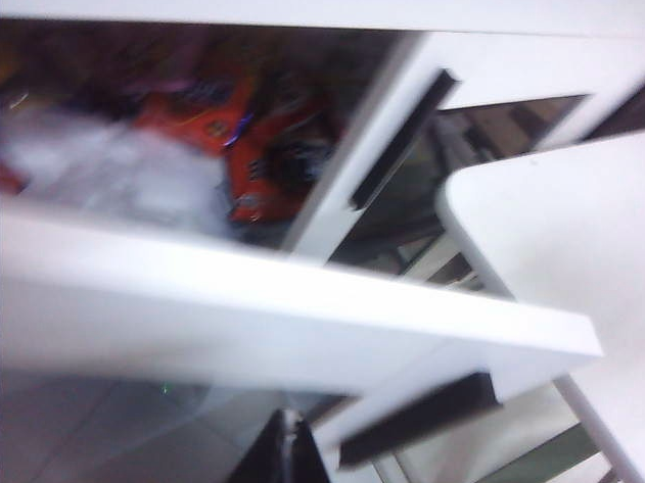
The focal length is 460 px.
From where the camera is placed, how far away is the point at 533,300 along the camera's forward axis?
0.35 metres

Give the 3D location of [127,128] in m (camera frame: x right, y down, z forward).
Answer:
(-0.261, -0.152, 0.629)

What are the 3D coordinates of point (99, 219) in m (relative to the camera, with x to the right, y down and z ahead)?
(-0.264, -0.027, 0.558)

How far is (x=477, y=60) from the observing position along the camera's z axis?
33.3 cm

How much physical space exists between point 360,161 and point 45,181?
1.315ft

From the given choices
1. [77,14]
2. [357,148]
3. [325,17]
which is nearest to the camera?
[77,14]

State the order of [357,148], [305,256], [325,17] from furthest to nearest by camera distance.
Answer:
[305,256], [357,148], [325,17]

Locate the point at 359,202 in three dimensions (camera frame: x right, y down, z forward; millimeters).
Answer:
(34, -36, 426)

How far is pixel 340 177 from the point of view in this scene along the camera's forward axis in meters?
0.38

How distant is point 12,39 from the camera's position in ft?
2.01

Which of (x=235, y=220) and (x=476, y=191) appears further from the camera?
(x=235, y=220)

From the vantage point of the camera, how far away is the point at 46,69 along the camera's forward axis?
0.62m

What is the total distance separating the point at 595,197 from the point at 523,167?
3.46 inches

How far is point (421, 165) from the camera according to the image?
0.44 meters

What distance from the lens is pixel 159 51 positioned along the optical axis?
1.985ft

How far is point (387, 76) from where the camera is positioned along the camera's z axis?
30.6 centimetres

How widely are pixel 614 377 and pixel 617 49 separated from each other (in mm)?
305

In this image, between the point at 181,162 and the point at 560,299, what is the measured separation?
49.0cm

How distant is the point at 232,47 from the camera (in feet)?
2.06

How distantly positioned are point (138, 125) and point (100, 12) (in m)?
0.49

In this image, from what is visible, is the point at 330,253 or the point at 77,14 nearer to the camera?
the point at 77,14

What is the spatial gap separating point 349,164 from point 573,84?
258mm

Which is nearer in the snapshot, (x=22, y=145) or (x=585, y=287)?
(x=585, y=287)
